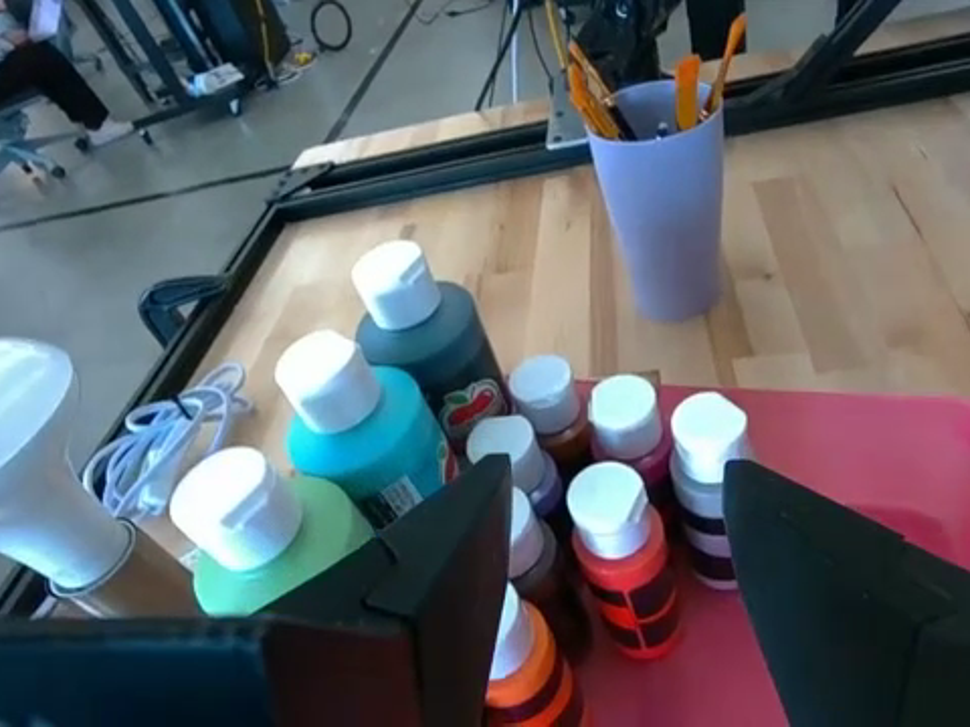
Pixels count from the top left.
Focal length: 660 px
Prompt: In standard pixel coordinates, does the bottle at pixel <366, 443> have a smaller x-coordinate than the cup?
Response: yes

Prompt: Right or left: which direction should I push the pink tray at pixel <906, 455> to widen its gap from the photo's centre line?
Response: right

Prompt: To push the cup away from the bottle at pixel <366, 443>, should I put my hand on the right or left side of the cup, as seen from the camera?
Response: left

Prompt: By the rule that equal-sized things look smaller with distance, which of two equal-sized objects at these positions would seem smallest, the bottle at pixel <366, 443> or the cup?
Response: the cup

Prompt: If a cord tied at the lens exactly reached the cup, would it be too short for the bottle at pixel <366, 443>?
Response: no

